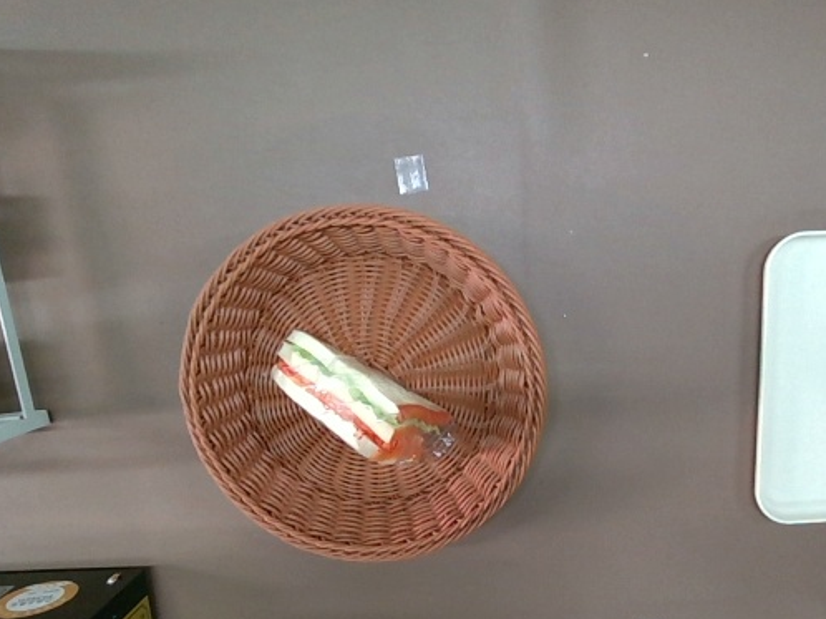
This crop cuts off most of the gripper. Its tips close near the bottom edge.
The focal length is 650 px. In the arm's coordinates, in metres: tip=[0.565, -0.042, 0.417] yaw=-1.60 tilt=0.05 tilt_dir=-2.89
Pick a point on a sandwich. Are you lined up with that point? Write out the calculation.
Sandwich: at (359, 397)
Going straight down, the gripper lands at: (466, 360)
Gap right in the picture ≈ -0.077 m
Gap up in the picture ≈ -0.012 m
Picture right, in the arm's axes = (cos(yaw), sin(yaw)) = (cos(-1.60), sin(-1.60)) = (-0.029, -1.000)
Picture up, in the arm's axes = (-sin(yaw), cos(yaw)) = (1.000, -0.029)
Move = gap right × picture right + gap up × picture up = -0.077 × (-0.029, -1.000) + (-0.012) × (1.000, -0.029) = (-0.010, 0.077) m
New position = tip + move = (0.565, -0.042) + (-0.010, 0.077) = (0.555, 0.035) m
Length of the move = √((-0.010)² + 0.077²) = 0.078 m
Lined up (within 0.02 m)? 0.078 ≥ 0.02, so no
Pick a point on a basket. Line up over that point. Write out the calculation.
Basket: at (252, 473)
Going straight down, the gripper lands at: (466, 360)
Gap right in the picture ≈ -0.184 m
Gap up in the picture ≈ -0.091 m
Picture right, in the arm's axes = (cos(yaw), sin(yaw)) = (cos(-1.60), sin(-1.60)) = (-0.029, -1.000)
Picture up, in the arm's axes = (-sin(yaw), cos(yaw)) = (1.000, -0.029)
Move = gap right × picture right + gap up × picture up = -0.184 × (-0.029, -1.000) + (-0.091) × (1.000, -0.029) = (-0.086, 0.187) m
New position = tip + move = (0.565, -0.042) + (-0.086, 0.187) = (0.479, 0.145) m
Length of the move = √((-0.086)² + 0.187²) = 0.206 m
Lined up before moving (within 0.02 m)? 0.206 ≥ 0.02, so no
